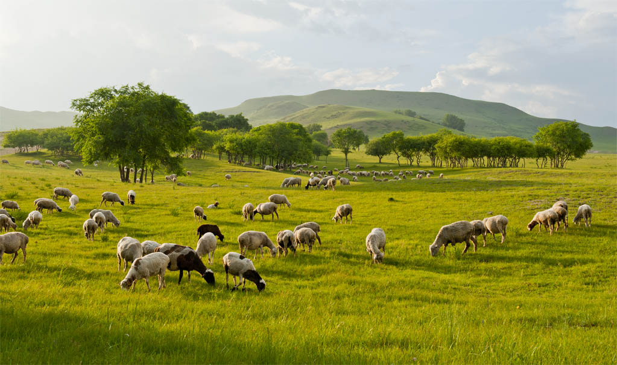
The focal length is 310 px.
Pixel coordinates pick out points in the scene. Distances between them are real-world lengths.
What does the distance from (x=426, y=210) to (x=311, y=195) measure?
40.8ft

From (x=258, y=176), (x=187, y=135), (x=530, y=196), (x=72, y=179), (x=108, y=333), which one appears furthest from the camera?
(x=258, y=176)

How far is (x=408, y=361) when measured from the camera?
14.6ft

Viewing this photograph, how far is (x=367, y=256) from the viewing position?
46.1ft

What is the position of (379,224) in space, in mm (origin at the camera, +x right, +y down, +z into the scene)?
(4689, 2762, 20688)

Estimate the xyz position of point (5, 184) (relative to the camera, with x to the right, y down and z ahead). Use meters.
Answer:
(-29.38, 0.20, 30.41)

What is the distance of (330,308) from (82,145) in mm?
51191

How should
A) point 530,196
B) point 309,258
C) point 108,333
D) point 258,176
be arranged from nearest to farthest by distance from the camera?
point 108,333 → point 309,258 → point 530,196 → point 258,176

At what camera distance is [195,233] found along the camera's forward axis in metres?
16.9

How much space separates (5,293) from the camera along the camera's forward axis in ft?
23.0

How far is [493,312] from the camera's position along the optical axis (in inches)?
318

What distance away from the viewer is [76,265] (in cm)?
1065

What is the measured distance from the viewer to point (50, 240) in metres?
14.5

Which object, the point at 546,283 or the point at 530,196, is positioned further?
the point at 530,196

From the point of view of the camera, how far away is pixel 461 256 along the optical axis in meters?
14.4

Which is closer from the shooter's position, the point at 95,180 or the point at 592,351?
the point at 592,351

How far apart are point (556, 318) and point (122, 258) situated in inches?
511

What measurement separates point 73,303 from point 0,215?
12804 mm

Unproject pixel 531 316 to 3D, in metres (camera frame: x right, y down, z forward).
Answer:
(5.49, 3.31, 7.74)

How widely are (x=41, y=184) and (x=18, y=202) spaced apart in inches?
409

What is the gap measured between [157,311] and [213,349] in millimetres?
2669

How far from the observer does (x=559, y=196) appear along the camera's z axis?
2609cm
